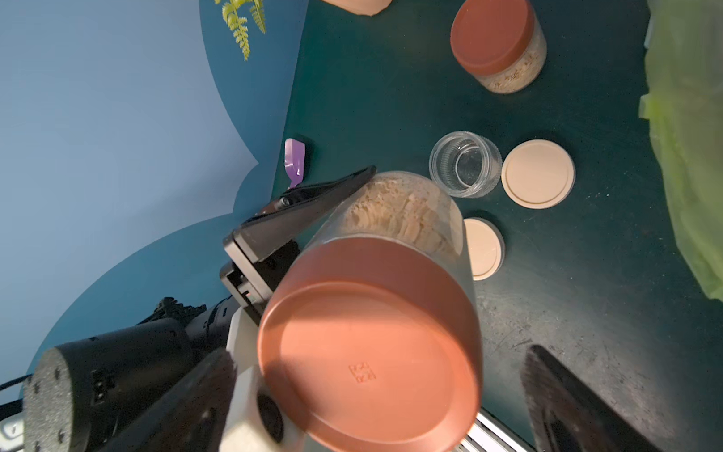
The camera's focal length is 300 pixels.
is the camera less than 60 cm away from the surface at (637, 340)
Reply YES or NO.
YES

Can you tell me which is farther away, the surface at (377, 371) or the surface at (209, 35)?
surface at (209, 35)

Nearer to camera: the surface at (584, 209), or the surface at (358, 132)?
surface at (584, 209)

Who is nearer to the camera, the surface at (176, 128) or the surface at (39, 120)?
surface at (39, 120)

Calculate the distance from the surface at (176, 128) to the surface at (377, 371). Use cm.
65

